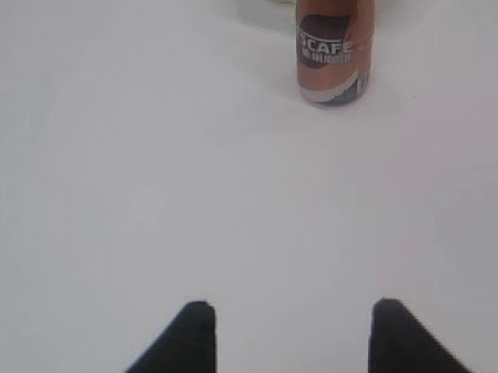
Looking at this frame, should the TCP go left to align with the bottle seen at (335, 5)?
Nope
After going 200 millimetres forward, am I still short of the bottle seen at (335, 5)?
Yep
